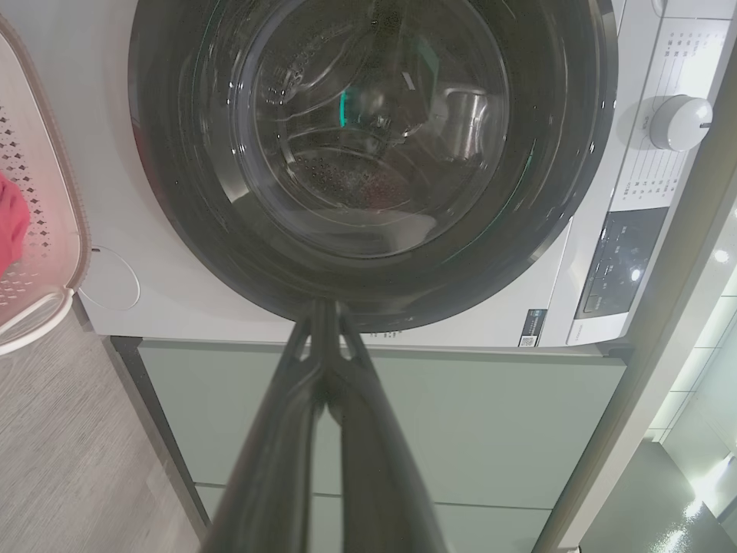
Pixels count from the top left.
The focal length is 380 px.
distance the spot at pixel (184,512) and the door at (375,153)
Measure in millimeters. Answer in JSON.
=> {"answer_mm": 1067}
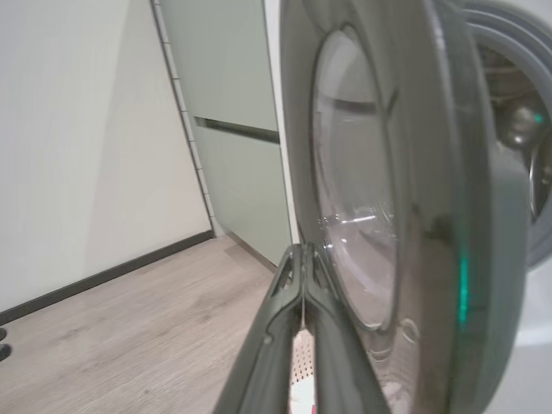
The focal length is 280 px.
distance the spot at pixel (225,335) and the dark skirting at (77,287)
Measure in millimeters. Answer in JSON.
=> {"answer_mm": 654}
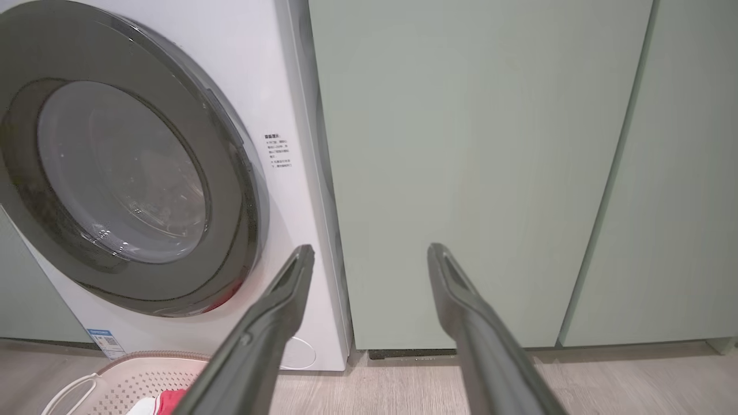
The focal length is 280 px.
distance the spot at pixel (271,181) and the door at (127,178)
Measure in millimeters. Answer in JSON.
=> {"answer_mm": 288}
